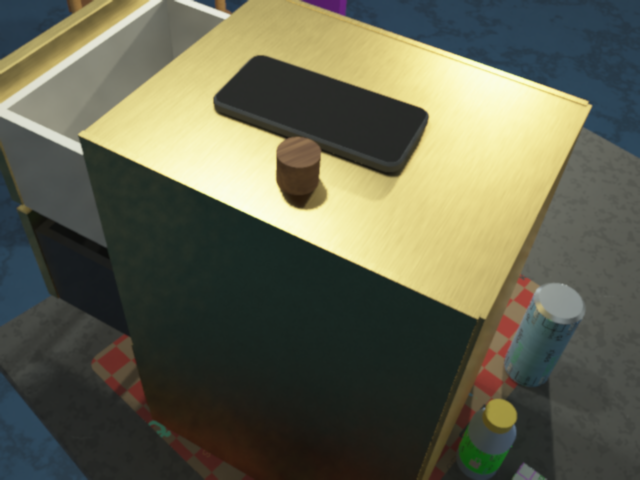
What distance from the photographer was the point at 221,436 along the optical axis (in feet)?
2.284

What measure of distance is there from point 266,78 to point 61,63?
182 millimetres

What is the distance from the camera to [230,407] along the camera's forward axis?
0.638m

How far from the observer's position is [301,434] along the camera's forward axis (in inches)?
23.60

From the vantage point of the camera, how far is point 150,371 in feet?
2.225

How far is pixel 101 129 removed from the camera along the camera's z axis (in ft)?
1.556

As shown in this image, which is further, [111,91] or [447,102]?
[111,91]

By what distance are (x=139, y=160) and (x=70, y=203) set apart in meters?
0.132

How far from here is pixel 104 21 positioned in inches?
23.49

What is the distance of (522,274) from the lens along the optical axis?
0.930 meters

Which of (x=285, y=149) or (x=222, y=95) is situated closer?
(x=285, y=149)

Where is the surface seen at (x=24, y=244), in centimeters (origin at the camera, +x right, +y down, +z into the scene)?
(-82.7, 1.3, 198.9)

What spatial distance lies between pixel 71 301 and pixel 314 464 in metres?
0.281

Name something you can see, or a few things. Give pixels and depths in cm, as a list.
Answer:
- phone (323,112): 48.6 cm
- cylinder (298,165): 42.7 cm

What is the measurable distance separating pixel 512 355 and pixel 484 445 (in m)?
0.145

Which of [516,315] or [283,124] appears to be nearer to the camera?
[283,124]

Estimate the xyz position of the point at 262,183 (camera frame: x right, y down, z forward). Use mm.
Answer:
(-36, -36, 449)

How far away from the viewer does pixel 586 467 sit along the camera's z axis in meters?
0.757
